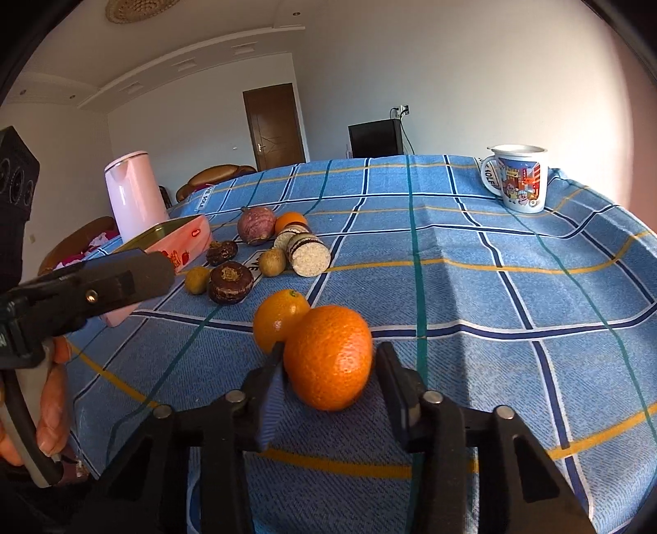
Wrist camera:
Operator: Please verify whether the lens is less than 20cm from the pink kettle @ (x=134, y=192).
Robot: no
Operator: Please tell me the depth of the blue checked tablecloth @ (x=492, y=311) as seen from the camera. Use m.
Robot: 0.140m
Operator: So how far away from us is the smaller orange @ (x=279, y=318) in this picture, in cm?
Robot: 12.3cm
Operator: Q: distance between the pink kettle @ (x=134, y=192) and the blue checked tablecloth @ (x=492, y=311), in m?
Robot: 0.626m
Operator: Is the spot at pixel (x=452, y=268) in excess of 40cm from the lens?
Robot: no
